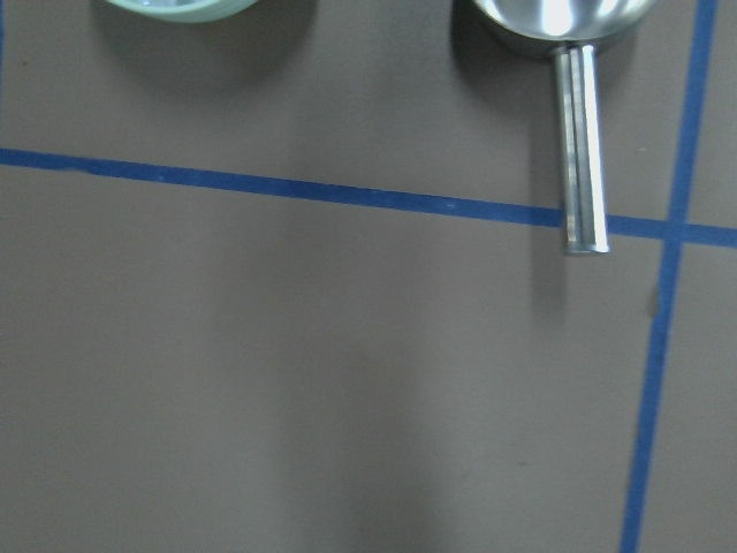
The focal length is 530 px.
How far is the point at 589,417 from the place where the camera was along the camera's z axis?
0.960 ft

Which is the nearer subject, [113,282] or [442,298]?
[442,298]

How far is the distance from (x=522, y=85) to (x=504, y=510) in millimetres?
236

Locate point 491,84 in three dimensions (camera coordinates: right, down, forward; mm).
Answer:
(66, -103, 288)

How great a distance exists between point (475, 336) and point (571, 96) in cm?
13.3

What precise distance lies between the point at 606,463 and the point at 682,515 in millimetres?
49

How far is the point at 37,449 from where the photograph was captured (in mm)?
333

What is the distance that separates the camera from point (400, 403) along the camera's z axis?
12.00 inches

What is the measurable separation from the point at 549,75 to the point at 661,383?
176 mm

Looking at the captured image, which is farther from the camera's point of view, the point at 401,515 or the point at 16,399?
the point at 16,399

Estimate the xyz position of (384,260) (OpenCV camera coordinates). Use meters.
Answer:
(0.008, -0.008, 0.301)

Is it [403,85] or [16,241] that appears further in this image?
[16,241]

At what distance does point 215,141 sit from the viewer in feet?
1.010

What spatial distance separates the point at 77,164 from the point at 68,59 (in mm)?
62

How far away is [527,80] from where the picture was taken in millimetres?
286

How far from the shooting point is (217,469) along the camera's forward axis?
0.320m

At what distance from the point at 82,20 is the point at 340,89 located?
6.32 inches

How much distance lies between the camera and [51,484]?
0.334m

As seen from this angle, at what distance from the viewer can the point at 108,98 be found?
31.4cm

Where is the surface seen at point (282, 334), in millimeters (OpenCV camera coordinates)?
(-51, 35, 311)

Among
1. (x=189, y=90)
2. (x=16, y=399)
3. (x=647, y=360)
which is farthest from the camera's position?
(x=16, y=399)

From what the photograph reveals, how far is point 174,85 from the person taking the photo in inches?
12.14

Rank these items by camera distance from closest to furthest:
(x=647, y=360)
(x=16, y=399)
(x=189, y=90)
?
(x=647, y=360) → (x=189, y=90) → (x=16, y=399)
